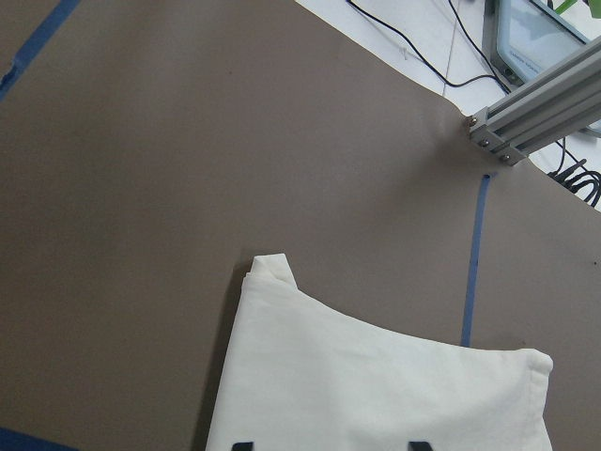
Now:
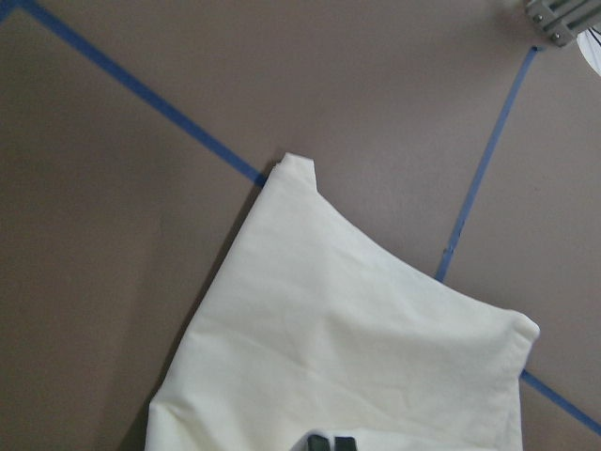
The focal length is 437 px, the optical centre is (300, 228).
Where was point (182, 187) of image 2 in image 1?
out of view
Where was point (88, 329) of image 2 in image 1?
out of view
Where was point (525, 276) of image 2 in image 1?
out of view
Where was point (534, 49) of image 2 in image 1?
[486, 177]
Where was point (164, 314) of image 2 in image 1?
out of view
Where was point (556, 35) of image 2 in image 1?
[506, 156]
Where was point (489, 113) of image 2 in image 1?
[458, 271]
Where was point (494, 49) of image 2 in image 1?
[447, 191]
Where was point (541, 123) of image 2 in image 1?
[512, 261]
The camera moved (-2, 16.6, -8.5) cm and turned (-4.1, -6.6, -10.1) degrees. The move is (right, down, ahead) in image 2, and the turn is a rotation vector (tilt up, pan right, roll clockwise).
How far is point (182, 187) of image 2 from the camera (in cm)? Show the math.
Same point in image 1: out of view, so can't triangulate
Estimated depth ≈ 32.9 cm
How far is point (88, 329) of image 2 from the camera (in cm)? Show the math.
Same point in image 1: out of view, so can't triangulate
Estimated depth ≈ 29.0 cm
